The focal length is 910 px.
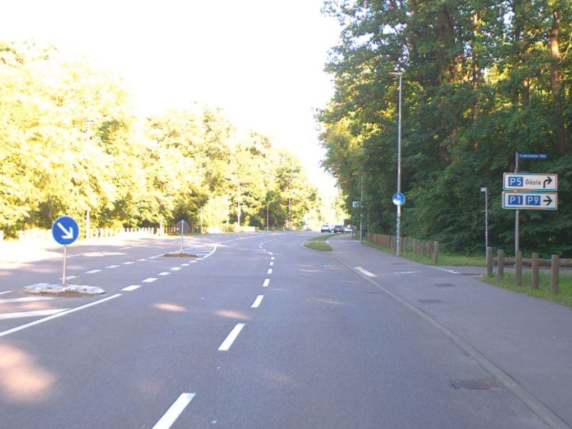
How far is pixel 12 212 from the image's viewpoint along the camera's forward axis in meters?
52.4

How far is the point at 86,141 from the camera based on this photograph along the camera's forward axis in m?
69.1

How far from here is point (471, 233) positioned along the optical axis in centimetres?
4333

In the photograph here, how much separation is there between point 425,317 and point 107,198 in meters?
58.4

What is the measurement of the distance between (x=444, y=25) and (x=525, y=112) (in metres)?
10.4

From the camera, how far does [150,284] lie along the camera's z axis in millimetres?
23223

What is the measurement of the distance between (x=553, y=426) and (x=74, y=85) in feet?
228

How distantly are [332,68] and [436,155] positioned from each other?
8923mm

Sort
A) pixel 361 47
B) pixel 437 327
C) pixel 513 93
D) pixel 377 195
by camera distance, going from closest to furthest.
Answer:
pixel 437 327 < pixel 513 93 < pixel 361 47 < pixel 377 195

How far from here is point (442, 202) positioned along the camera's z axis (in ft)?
152

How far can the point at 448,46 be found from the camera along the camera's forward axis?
44821mm

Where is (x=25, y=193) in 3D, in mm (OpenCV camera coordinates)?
(-15100, -1151, 54050)

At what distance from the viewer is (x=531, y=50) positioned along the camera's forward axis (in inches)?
1716

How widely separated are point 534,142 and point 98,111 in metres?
38.9

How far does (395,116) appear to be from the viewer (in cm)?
5956

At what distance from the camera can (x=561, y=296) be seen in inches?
738

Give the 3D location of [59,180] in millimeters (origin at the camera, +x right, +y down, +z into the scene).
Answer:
(-14235, -2057, 58527)

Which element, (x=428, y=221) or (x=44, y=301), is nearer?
(x=44, y=301)

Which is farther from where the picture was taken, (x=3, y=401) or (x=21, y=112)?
(x=21, y=112)

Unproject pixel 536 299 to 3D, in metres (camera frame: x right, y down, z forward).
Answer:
(5.23, 1.69, 18.60)

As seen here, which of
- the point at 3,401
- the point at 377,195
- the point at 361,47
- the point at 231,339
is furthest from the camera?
the point at 377,195

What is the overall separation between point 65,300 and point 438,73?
110 ft

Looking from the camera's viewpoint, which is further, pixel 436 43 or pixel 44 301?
pixel 436 43
